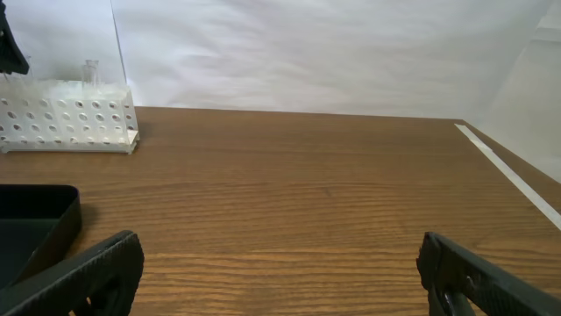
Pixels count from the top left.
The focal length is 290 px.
Query: fingers to the black tray @ (x=39, y=207) how far
Give it in metres. Roughly is fine.
Result: 0.34 meters
